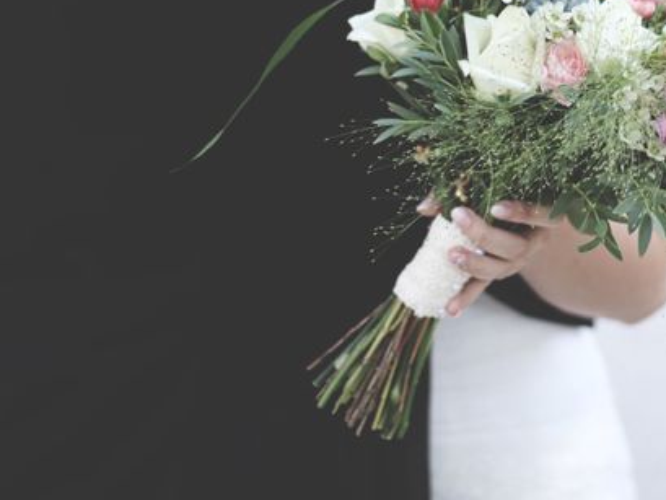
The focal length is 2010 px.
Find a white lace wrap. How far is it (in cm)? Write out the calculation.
Location: (433, 271)
Edges: (417, 315), (451, 223)
Size in the image = √((451 - 417)² + (315 - 223)²) = 98 px
Real size ≈ 7.0 cm
Distance from the camera = focal length × real size / size in the image = 2010 × 7.0 / 98 = 143.6 cm
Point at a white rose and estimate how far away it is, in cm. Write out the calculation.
Location: (502, 52)
Edges: (500, 12), (508, 95)
Size in the image = √((508 - 500)² + (95 - 12)²) = 83 px
Real size ≈ 5.7 cm
Distance from the camera = focal length × real size / size in the image = 2010 × 5.7 / 83 = 138.0 cm
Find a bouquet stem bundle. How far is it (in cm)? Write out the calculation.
Location: (391, 342)
Edges: (347, 424), (456, 228)
Size in the image = √((456 - 347)² + (424 - 228)²) = 224 px
Real size ≈ 16.4 cm
Distance from the camera = focal length × real size / size in the image = 2010 × 16.4 / 224 = 147.2 cm
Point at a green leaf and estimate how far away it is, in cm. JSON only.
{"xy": [290, 48], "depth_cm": 131.8}
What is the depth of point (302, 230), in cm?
137.7
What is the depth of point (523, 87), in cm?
137.2
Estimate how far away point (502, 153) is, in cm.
137.1
